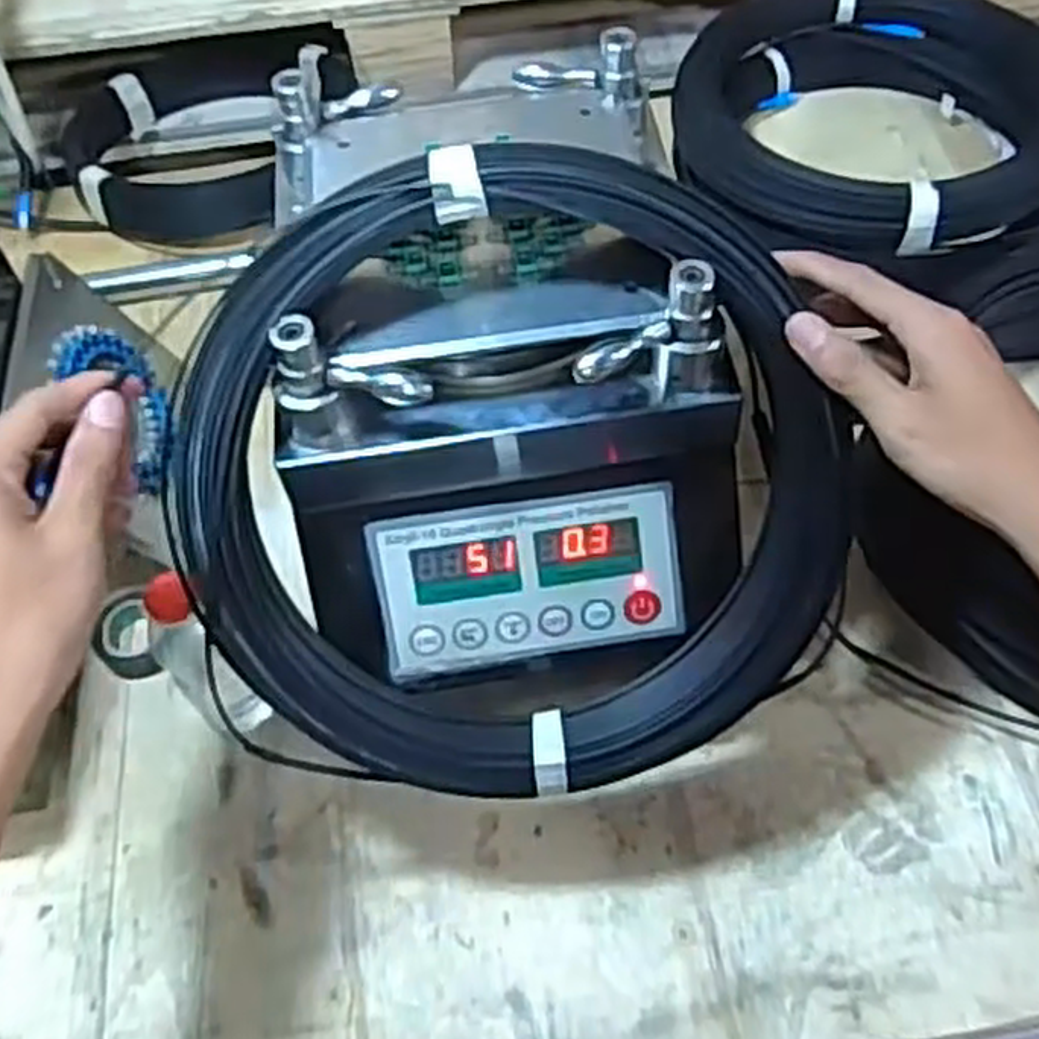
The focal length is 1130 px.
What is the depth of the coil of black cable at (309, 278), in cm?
52.4
